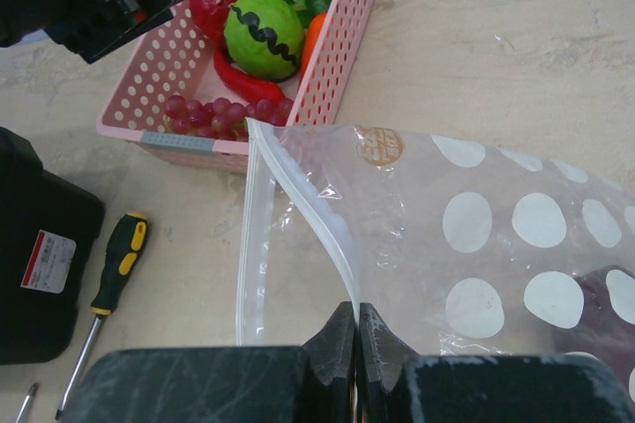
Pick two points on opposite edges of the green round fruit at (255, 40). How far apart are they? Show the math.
Physical size ≈ 7.5 cm
Opposite edges: (226, 40), (303, 40)
Size in pixels = 303 − 226 = 77 px
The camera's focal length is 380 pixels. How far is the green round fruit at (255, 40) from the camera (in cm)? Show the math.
Distance = focal length × physical size / size in pixels = 380 × 7.5 / 77 = 37.0 cm
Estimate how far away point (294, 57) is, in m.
0.390
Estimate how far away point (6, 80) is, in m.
0.581
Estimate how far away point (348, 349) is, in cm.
9.3
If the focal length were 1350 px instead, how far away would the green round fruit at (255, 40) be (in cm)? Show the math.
Distance = focal length × physical size / size in pixels = 1350 × 7.5 / 77 = 131.5 cm
